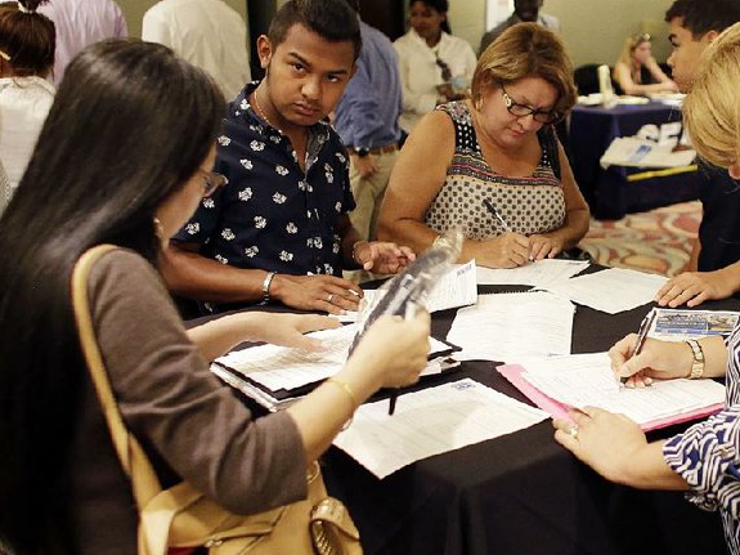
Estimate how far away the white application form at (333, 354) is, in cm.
157.2
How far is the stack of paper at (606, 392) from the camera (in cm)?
151.5
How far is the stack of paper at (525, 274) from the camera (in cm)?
229.9
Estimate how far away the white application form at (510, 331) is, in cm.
185.6
